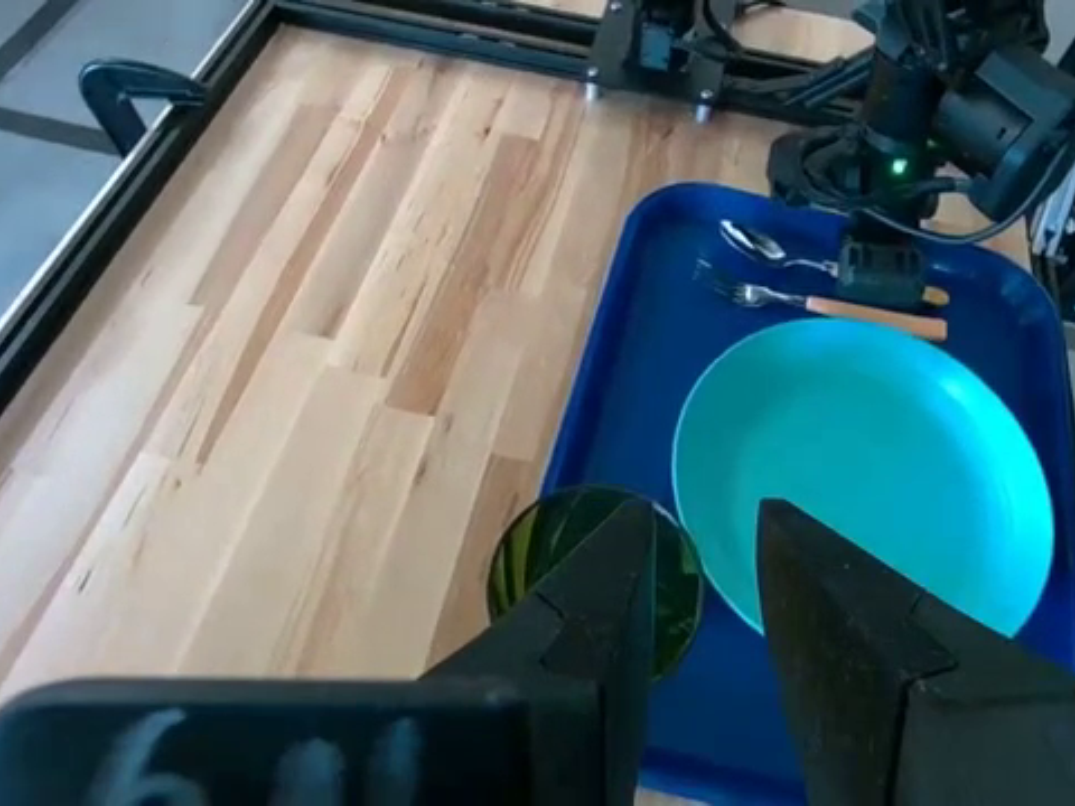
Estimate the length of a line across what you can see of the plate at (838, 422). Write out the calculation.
Real span: about 25.1 cm
Edges: (672, 472), (1044, 479)
Span in pixels = sqrt((1044 - 672)^2 + (479 - 472)^2) = 372 px
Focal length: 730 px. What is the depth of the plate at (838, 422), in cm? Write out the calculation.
Depth = focal length * real span / span in pixels = 730 * 25.1 / 372 = 49.3 cm
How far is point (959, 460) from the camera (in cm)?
52.0
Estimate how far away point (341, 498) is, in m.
0.47
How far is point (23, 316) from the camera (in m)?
0.50
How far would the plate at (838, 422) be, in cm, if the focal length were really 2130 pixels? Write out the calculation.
Depth = focal length * real span / span in pixels = 2130 * 25.1 / 372 = 143.7 cm
